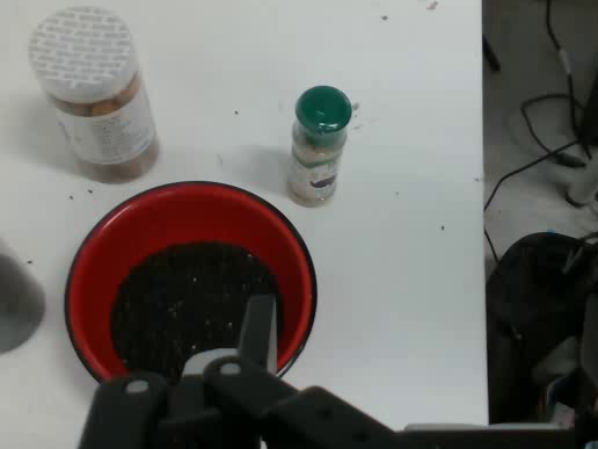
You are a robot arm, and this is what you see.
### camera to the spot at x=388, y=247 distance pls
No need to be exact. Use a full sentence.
The distance from the camera to the spot at x=388, y=247 comes out to 522mm.

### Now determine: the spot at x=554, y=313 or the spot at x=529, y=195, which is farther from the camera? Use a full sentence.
Checking the spot at x=554, y=313 against the spot at x=529, y=195, the farther from the camera turns out to be the spot at x=529, y=195.

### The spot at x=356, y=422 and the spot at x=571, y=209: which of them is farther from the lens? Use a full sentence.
In terms of distance to the camera, between the spot at x=356, y=422 and the spot at x=571, y=209 the larger belongs to the spot at x=571, y=209.

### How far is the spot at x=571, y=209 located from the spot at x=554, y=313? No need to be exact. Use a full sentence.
A straight line from the spot at x=571, y=209 to the spot at x=554, y=313 would be 302mm long.

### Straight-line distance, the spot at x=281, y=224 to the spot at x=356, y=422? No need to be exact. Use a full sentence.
The vector from the spot at x=281, y=224 to the spot at x=356, y=422 has a length of 353mm.

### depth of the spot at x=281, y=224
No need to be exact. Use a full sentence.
Seen from the camera, the spot at x=281, y=224 lies at a depth of 461mm.

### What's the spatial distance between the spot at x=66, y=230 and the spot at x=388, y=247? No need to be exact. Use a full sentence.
A string stretched from the spot at x=66, y=230 to the spot at x=388, y=247 would measure 236mm.

